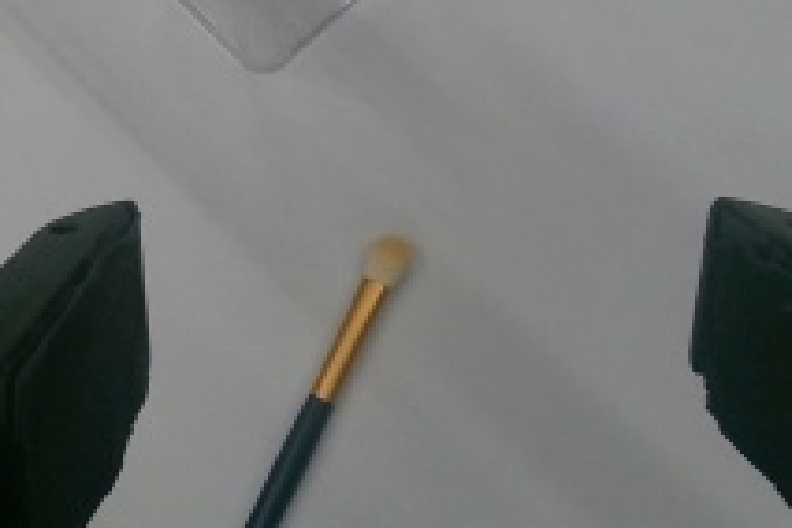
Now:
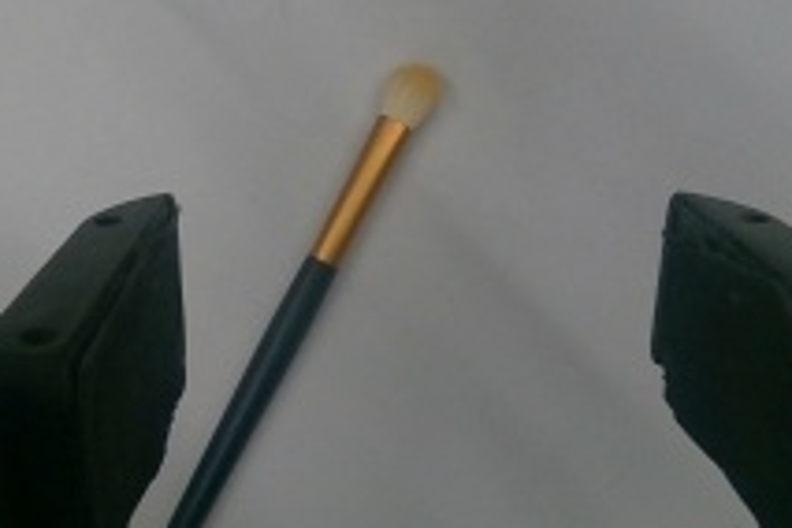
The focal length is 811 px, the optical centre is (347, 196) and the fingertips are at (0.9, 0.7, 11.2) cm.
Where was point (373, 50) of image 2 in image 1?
[355, 229]
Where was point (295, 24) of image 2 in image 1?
[293, 209]
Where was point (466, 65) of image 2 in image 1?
[436, 234]
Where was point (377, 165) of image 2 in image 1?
[363, 318]
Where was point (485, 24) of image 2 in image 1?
[447, 202]
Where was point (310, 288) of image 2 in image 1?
[311, 422]
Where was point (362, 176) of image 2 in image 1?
[351, 327]
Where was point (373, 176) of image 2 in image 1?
[360, 327]
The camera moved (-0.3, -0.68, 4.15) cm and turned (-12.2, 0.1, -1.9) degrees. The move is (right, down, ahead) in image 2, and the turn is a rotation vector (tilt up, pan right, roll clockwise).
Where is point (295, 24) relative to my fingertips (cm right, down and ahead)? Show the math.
In image 1: (293, 209)
Lens distortion: small
Without the rotation = (293, 209) rotated by (12.2, -0.1, 1.9) degrees = (293, 32)
Shift in y = 32 − 24 = 8 px, too small to triangulate
Estimated depth ≈ 18.4 cm
Right of the camera = (x − centre x) × depth ÷ focal length = (295 − 347) × 18.4 ÷ 811 = -1.2 cm
Down from the camera = (y − centre y) × depth ÷ focal length = (24 − 196) × 18.4 ÷ 811 = -3.9 cm
From the fingertips = (right, down, depth) − fingertips = (-1.2, -3.9, 18.4) − (0.9, 0.7, 11.2) = (-2.1, -4.6, 7.2) cm
If I closed now, would that point be between the fingertips? no
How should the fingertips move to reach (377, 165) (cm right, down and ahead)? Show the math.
In image 1: (363, 318)
Lens distortion: small
Without the rotation = (363, 318) rotated by (12.2, -0.1, 1.9) degrees = (360, 145)
Shift in y = 145 − 165 = -20 px
Pixels from centre = 145 − 196 = -51 px
Depth = (focal length × move down − pixels from centre × move ahead) ÷ shift = (811 × (-0.68) − (-51) × 4.15) ÷ (-20) = (-551.48 − (-211.65)) ÷ (-20) = -339.83 ÷ (-20) = 17.0 cm
Right of the camera = (x − centre x) × depth ÷ focal length = (377 − 347) × 17.0 ÷ 811 = 0.6 cm
Down from the camera = (y − centre y) × depth ÷ focal length = (165 − 196) × 17.0 ÷ 811 = -0.6 cm
From the fingertips = (right, down, depth) − fingertips = (0.6, -0.6, 17.0) − (0.9, 0.7, 11.2) = (-0.3, -1.3, 5.8) cm
If I closed now, would that point be between the fingertips? no
